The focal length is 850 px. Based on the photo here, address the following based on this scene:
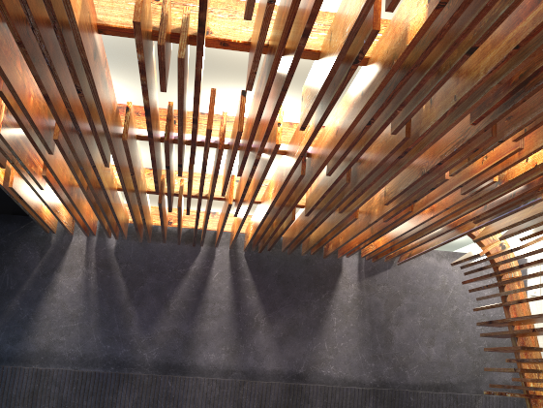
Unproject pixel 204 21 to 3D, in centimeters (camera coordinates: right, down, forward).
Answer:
(-21, -59, 272)

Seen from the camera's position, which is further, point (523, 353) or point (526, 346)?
point (523, 353)

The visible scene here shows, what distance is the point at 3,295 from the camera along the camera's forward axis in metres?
7.90

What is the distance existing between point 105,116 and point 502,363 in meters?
5.63

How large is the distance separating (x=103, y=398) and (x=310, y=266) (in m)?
2.21

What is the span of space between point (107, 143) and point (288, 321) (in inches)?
149

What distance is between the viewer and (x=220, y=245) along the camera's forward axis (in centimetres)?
818

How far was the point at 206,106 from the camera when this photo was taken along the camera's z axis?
19.2 feet

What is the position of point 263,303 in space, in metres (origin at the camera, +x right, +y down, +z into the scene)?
(-0.07, 0.93, 8.13)

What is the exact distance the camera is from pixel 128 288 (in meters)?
8.02

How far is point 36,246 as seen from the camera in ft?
26.3

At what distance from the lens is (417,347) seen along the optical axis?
8206mm

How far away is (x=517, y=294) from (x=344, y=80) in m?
4.10

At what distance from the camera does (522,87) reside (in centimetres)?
306

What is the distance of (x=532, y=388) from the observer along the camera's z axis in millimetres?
5999

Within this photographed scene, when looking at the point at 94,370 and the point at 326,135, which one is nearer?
the point at 326,135

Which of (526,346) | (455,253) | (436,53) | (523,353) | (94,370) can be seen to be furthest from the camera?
(455,253)

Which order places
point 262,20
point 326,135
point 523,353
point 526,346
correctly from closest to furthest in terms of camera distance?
point 262,20, point 326,135, point 526,346, point 523,353

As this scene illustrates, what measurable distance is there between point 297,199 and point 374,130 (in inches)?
63.7

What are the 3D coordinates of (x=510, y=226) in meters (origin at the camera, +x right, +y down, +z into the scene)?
(1.60, 0.15, 5.61)

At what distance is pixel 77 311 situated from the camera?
794cm

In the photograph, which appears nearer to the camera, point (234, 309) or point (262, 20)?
point (262, 20)

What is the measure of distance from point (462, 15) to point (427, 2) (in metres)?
0.16
